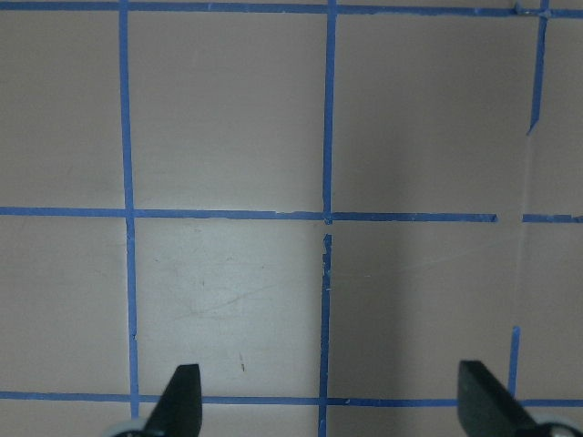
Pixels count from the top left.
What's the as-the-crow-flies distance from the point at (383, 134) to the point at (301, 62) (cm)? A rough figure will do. Roughly 13 cm
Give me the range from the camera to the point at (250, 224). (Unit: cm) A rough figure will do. Roughly 51 cm
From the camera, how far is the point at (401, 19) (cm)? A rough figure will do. Roughly 48 cm
